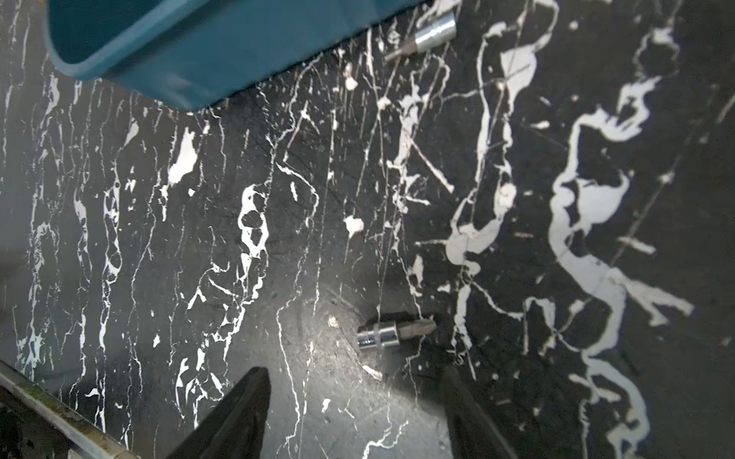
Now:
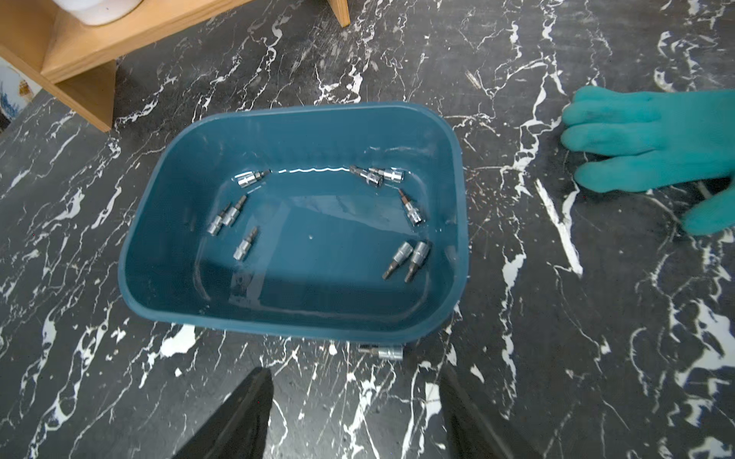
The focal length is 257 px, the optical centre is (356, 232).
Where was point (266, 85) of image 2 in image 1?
out of view
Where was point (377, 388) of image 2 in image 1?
[424, 99]
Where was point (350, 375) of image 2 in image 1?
[382, 102]
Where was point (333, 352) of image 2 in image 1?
[353, 87]
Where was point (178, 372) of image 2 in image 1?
[191, 191]
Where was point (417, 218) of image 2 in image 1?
out of view
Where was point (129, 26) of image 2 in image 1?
out of view
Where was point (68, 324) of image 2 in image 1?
[91, 197]
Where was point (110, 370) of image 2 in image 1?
[135, 218]
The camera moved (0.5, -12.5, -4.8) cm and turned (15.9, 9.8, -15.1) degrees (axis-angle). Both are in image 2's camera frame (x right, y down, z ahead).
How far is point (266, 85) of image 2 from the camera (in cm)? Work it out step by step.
Match in image 1: out of view, so can't triangulate
Depth ≈ 33.5 cm
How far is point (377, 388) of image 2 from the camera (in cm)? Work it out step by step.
Match in image 1: (424, 99)
Lens distortion: small, but non-square pixels can throw off triangulation
Depth ≈ 19.1 cm
